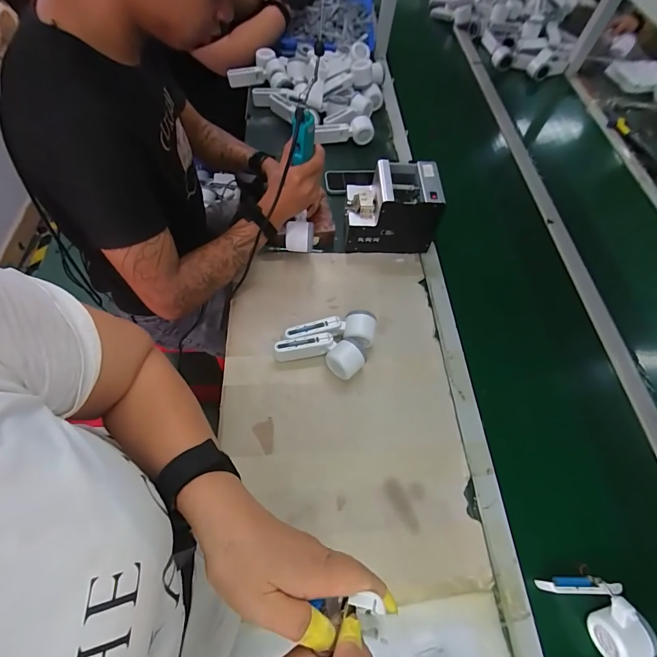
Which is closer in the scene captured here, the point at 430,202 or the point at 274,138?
the point at 430,202

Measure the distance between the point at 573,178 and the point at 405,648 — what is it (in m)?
1.606

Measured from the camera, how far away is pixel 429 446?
61.5 cm

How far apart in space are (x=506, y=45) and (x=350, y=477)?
1.332m

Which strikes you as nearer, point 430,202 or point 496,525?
point 496,525

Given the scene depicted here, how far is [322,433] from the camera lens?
62.2 centimetres

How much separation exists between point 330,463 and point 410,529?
15.0 centimetres

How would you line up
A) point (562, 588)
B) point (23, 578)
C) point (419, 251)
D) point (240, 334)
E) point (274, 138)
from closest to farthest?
point (23, 578) → point (562, 588) → point (240, 334) → point (419, 251) → point (274, 138)

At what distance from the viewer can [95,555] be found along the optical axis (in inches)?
7.64

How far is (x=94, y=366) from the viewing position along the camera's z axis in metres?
0.261

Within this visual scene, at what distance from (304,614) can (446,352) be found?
1.750 feet

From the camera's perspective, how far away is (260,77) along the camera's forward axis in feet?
3.383

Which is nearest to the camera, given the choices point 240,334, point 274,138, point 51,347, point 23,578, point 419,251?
point 23,578

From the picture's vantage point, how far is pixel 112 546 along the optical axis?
20.3 centimetres

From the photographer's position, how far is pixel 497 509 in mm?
574

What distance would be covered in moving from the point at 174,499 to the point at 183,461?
2.8cm

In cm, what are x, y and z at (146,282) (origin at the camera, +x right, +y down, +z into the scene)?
(-28.6, -7.3, 58.5)

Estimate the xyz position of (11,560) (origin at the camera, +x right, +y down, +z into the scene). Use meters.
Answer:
(-0.141, 0.103, 0.165)

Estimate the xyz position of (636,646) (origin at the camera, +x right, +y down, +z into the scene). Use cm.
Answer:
(37.8, 39.0, 45.6)

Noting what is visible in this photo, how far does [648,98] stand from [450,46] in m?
0.658

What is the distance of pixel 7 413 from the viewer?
186 mm

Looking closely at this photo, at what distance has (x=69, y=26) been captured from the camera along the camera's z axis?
0.445 metres
